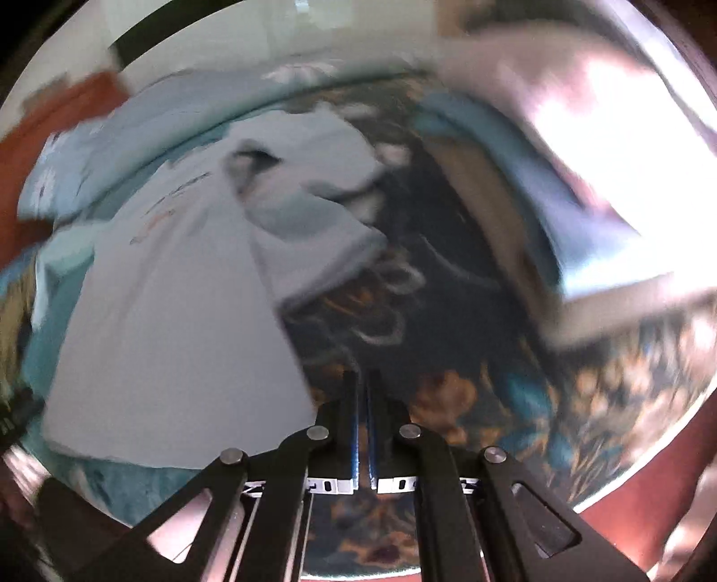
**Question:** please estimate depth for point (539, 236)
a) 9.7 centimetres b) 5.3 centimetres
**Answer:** a) 9.7 centimetres

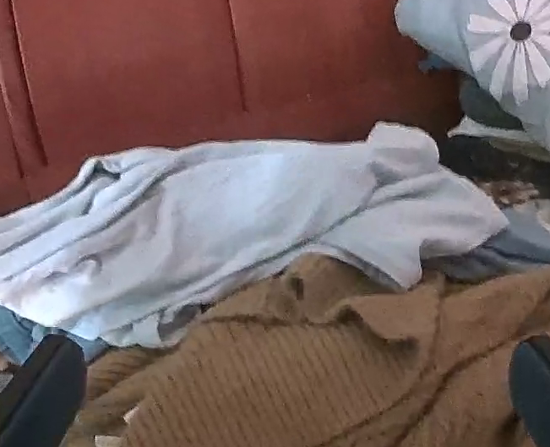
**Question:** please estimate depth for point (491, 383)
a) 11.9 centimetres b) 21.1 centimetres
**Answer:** b) 21.1 centimetres

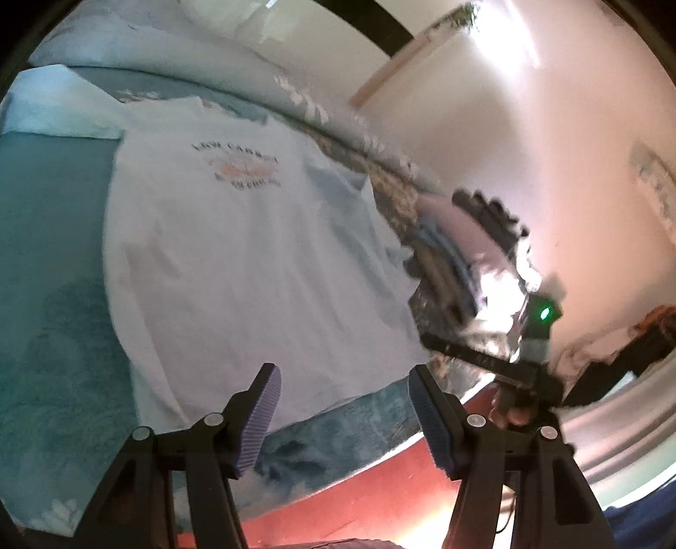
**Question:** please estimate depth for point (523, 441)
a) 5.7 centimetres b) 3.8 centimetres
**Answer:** a) 5.7 centimetres

